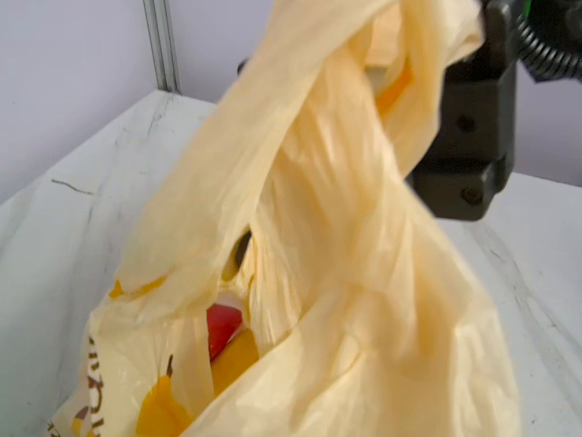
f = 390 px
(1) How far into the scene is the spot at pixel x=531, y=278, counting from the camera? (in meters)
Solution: ~0.439 m
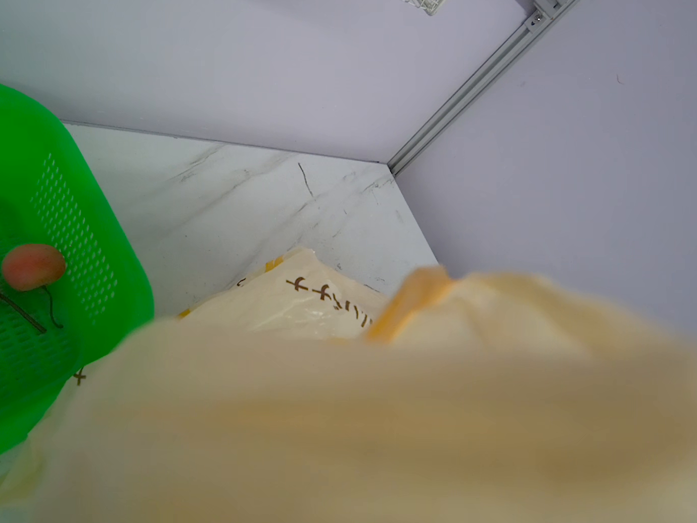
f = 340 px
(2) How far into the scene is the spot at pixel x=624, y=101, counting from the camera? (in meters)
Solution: ~0.578 m
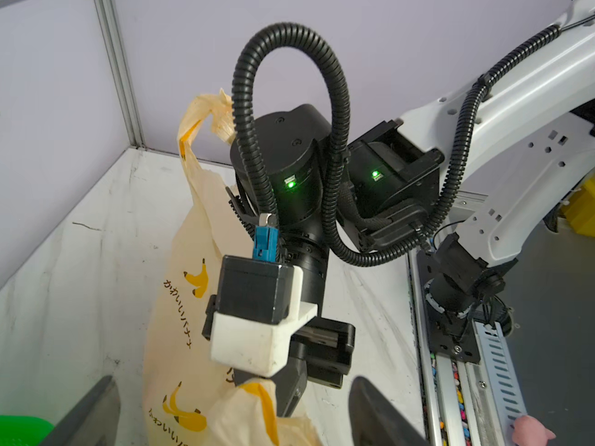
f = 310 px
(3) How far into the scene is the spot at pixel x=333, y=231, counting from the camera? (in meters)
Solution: ~0.236 m
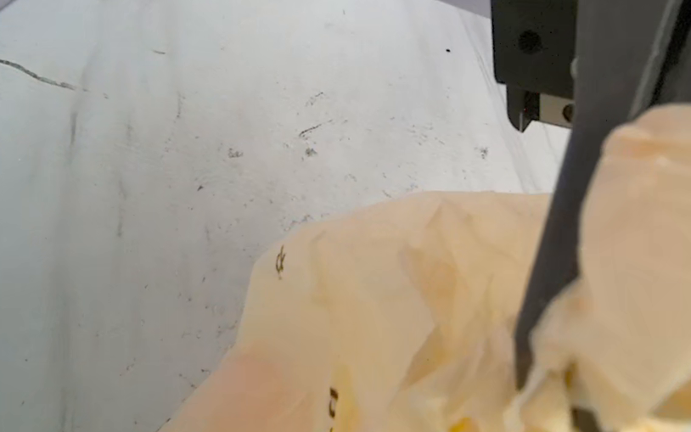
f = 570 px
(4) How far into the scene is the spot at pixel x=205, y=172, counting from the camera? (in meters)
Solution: ~0.425 m
